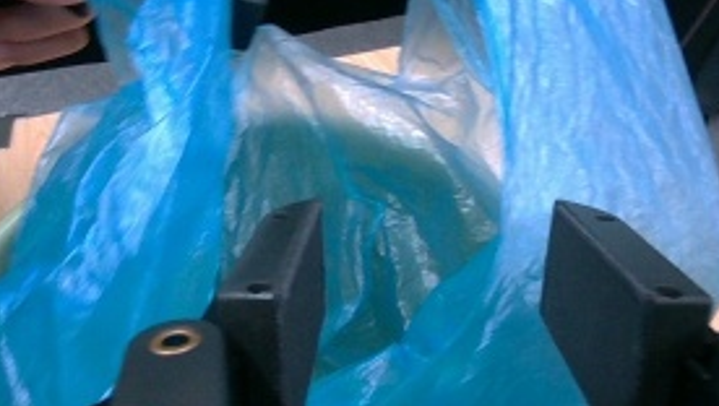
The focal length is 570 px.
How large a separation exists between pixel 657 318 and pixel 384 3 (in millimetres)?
1736

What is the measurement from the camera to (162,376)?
2.48 inches

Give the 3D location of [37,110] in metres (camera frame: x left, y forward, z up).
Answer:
(0.717, 1.292, 0.206)

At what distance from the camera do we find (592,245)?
85 mm

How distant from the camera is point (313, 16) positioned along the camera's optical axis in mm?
1593

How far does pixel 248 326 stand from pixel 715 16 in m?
1.643

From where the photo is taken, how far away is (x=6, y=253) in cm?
19.6

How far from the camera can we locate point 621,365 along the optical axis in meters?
0.076

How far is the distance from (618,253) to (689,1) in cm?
157.4

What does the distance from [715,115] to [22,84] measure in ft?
6.533

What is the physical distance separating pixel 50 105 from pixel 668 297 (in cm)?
146.0

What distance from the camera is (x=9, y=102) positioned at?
4.267 ft

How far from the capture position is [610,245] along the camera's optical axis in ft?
0.275

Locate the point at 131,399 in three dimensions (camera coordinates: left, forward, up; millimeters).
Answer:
(24, 60, -21)

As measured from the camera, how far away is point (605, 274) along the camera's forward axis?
0.081 m

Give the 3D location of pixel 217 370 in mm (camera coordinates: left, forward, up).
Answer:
(16, 64, -19)

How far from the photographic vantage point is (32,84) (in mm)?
1355
